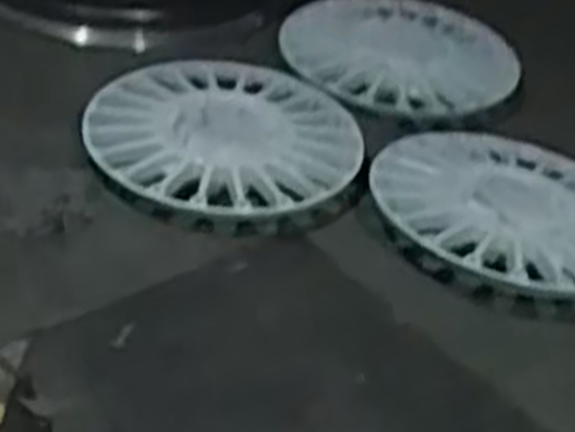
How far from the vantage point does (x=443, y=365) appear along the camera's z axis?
3.377ft

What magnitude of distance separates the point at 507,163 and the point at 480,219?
0.469 feet

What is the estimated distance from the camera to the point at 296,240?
117.9 cm

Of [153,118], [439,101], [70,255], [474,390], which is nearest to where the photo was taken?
[474,390]

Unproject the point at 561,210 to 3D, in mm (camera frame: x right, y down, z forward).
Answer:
(293, -5, 1246)

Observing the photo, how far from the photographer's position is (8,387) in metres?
0.976

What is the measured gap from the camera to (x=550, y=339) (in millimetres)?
1147

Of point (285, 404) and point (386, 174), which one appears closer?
point (285, 404)

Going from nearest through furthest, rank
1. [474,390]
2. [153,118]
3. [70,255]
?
[474,390] → [70,255] → [153,118]

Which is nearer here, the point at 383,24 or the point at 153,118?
the point at 153,118

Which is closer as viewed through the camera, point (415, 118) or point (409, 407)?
point (409, 407)

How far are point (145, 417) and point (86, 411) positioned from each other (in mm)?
52

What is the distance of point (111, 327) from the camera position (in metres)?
1.051

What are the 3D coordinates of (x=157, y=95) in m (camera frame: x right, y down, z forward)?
(-0.152, -0.140, 1.337)

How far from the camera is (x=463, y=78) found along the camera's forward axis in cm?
145.3

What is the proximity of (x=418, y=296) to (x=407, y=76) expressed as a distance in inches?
15.05

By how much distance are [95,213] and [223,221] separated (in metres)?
0.134

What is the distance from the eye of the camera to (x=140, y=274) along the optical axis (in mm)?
1126

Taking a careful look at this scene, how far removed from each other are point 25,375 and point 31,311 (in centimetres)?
10.0

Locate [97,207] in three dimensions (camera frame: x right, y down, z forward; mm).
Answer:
(-200, -9, 1192)

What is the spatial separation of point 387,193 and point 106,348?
0.346 m

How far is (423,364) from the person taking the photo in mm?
1038

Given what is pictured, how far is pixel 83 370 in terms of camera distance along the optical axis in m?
0.994
